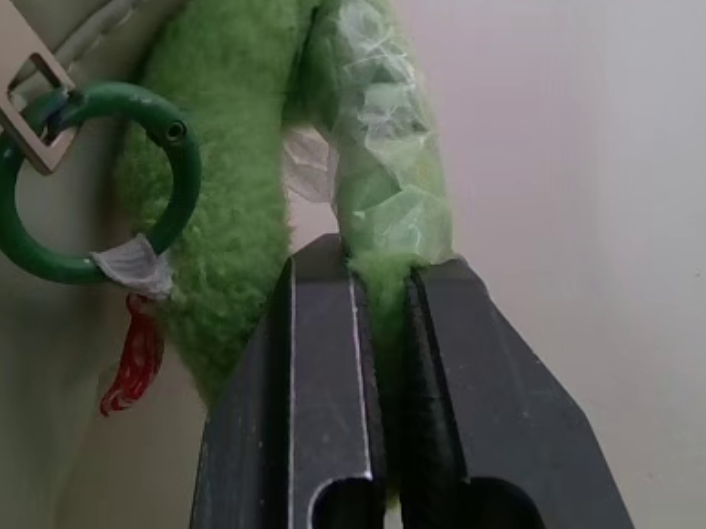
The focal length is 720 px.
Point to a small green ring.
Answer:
(90, 188)

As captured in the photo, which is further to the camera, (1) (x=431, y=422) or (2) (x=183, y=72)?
(2) (x=183, y=72)

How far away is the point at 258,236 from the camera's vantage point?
89 mm

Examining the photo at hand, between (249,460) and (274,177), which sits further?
(274,177)

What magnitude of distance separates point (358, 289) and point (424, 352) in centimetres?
1.0

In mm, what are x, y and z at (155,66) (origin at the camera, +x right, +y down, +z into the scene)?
(-28, -28, 98)

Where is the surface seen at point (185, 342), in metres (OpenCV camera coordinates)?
(-0.020, 0.009, 0.086)

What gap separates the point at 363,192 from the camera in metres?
0.087

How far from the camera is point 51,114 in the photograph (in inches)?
2.98

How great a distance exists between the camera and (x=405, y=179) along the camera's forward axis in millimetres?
89

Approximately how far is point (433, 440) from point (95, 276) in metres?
0.046

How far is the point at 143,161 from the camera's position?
0.308 ft

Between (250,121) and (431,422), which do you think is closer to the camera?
(431,422)

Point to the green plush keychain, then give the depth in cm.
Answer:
(263, 99), 9.6 cm

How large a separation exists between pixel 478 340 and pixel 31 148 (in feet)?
0.167

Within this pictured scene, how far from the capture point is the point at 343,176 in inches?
3.51

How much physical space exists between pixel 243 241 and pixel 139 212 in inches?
0.66

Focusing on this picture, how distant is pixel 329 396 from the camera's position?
6.5cm

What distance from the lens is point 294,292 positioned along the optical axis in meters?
0.075
